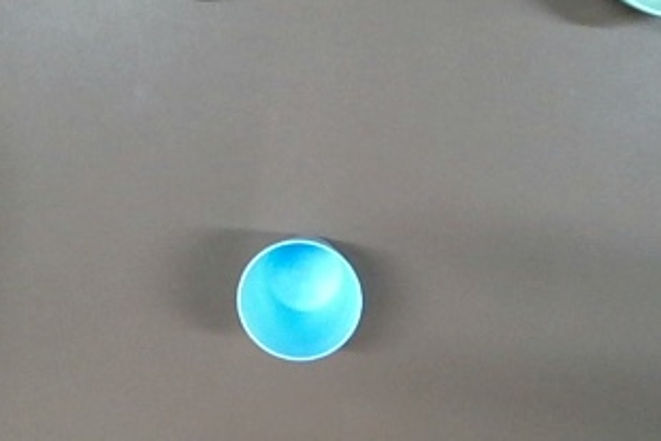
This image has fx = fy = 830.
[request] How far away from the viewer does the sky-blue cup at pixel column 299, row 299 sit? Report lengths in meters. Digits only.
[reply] 0.593
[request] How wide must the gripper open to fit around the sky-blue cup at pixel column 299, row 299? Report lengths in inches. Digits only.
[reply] 3.2
